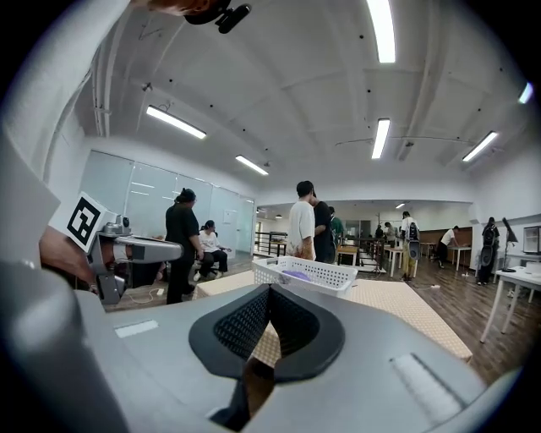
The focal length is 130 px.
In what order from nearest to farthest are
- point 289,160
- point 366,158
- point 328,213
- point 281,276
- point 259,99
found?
point 281,276 → point 328,213 → point 259,99 → point 366,158 → point 289,160

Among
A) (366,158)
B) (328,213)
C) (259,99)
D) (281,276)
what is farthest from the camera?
(366,158)

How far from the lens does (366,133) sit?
236.6cm

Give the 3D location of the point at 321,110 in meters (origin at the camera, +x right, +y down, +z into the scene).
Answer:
(1.091, -2.320, 2.173)

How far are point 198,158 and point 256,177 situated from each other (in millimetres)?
2514

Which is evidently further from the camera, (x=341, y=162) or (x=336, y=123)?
(x=341, y=162)

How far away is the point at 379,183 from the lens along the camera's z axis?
298.1 cm

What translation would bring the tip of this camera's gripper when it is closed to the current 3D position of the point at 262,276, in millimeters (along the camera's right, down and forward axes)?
(-24, 156, 324)

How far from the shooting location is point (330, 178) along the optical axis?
3840 mm

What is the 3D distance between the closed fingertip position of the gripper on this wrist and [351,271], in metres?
0.501

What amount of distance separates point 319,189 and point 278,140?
1995 millimetres

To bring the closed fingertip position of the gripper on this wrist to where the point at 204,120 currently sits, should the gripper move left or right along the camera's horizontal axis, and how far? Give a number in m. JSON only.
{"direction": "left", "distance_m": 1.554}

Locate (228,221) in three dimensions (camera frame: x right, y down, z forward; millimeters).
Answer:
(-1427, 120, 4159)

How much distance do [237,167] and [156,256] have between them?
476.9cm

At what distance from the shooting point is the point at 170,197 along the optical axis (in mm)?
2640

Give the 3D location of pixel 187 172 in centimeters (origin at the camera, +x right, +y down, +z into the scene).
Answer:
(-225.8, -120.3, 297.3)

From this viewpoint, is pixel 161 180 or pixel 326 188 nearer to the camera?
pixel 161 180

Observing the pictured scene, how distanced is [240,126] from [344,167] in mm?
3291

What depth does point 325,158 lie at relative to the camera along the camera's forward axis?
3.931 m

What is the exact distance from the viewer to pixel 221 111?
2288 mm

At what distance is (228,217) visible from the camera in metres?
4.158

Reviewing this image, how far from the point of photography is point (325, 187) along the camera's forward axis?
3.906 m

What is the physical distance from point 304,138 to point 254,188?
9.037 ft

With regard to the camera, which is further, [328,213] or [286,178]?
[286,178]

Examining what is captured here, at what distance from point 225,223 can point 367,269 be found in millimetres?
4508

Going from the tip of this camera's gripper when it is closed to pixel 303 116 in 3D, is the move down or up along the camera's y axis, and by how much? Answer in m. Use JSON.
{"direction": "up", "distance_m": 2.372}

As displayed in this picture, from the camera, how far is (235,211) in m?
4.381
